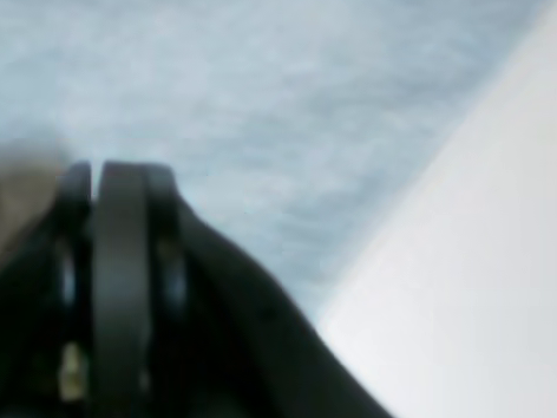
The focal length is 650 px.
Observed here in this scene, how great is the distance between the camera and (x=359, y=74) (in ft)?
0.608

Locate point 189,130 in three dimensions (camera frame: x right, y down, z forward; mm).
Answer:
(-23, -20, 168)

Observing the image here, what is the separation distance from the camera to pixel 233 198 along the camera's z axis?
0.172 m

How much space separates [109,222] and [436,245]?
13.0cm

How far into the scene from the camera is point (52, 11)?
0.525 ft

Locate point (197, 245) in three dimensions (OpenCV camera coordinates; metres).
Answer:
(-0.012, 0.005, 0.097)

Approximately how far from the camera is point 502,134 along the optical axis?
21.3 centimetres

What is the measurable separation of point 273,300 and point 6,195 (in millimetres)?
94

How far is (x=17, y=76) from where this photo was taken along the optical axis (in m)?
0.156

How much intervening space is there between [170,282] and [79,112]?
85 mm

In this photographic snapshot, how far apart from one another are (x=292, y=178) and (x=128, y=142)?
0.147 ft

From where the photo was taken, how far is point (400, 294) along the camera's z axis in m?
0.199

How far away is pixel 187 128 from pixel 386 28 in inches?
2.41

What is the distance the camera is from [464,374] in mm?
200

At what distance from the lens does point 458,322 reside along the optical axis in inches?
7.95

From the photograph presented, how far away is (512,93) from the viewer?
215 millimetres

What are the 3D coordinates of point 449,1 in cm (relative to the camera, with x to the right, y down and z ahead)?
(4.4, -5.6, 19.6)
